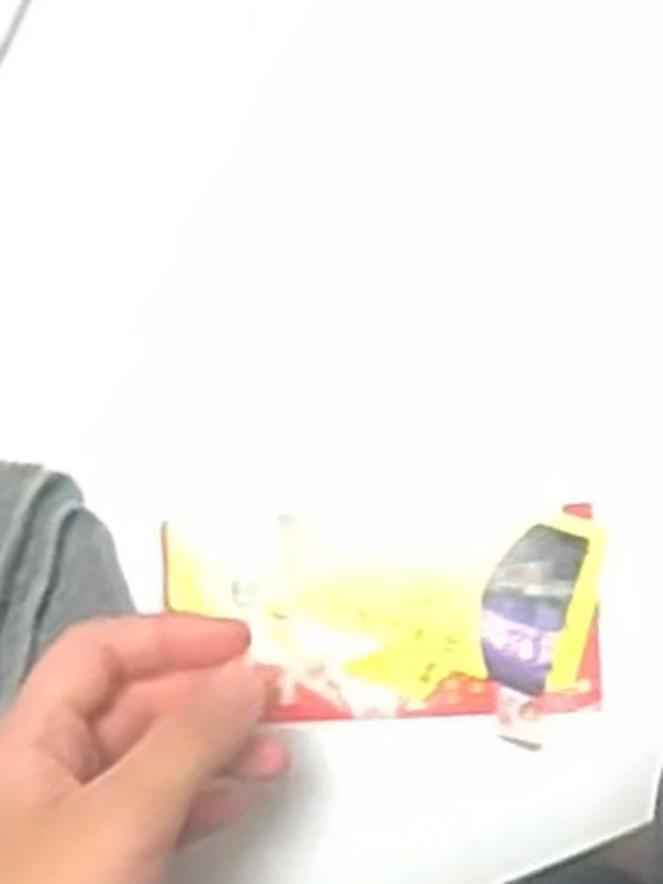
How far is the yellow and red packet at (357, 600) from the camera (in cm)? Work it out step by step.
Edge pixels: (164, 608), (599, 600)
Real size: about 13.9 cm
Size in pixels = sqrt((599 - 164)^2 + (608 - 600)^2) = 435 px
Focal length: about 1500 px
Depth = focal length * real size / size in pixels = 1500 * 13.9 / 435 = 47.9 cm
